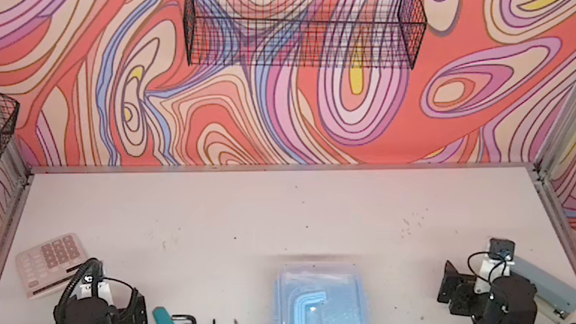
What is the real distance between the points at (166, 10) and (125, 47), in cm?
12.1
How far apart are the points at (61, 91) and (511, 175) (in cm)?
101.2
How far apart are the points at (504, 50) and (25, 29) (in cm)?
91.1
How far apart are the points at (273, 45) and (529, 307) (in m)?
0.657
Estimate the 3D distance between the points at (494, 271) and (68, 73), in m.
0.861
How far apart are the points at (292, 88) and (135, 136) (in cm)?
36.3
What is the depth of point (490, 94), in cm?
114.4
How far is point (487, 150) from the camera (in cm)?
127.3
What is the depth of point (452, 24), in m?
1.034
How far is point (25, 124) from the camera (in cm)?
117.9
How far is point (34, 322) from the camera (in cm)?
98.5
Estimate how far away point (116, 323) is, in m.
0.857
